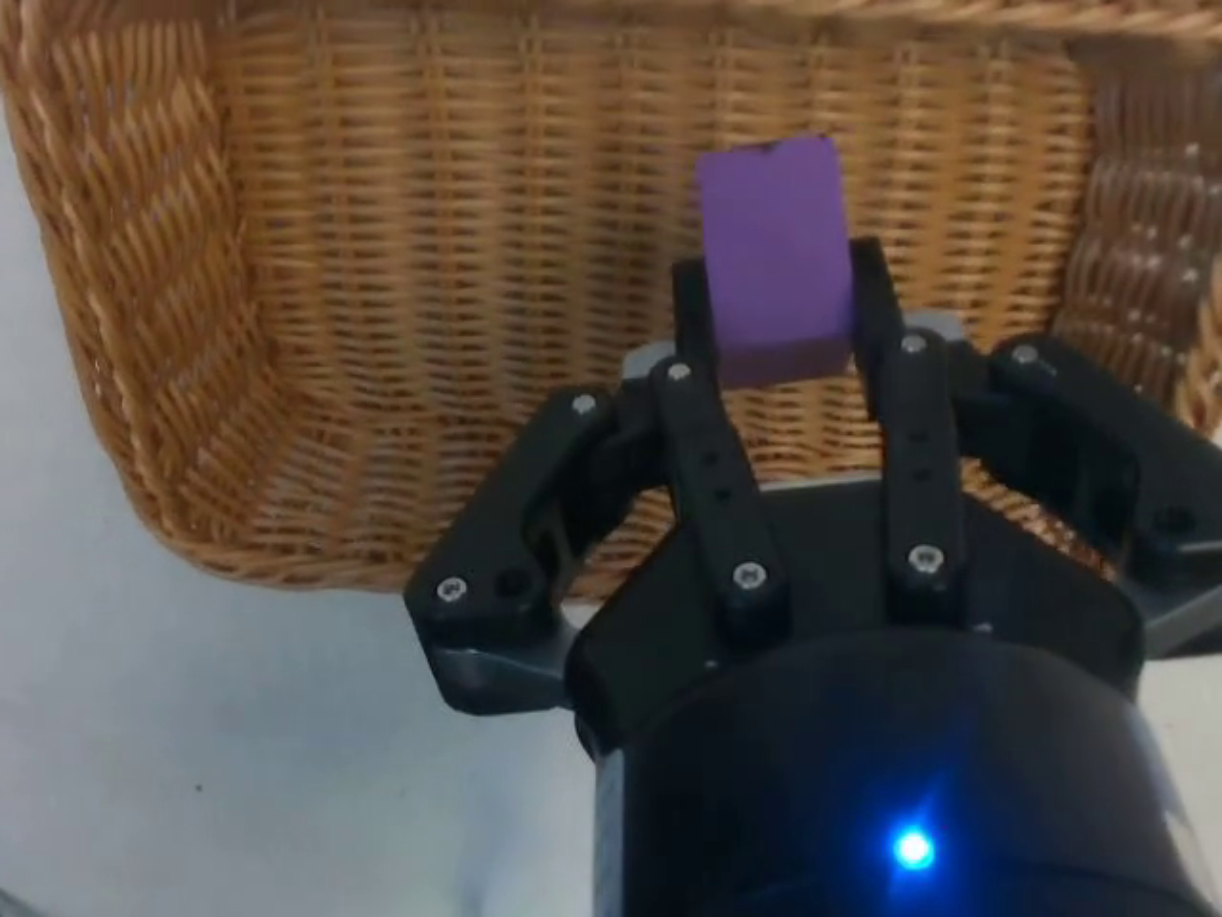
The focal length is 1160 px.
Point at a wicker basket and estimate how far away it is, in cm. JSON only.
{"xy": [346, 228], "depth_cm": 33.4}
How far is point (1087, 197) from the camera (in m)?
0.322
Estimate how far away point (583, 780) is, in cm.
48.1
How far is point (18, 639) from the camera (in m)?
0.456
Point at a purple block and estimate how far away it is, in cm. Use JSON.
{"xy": [778, 266], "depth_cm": 20.1}
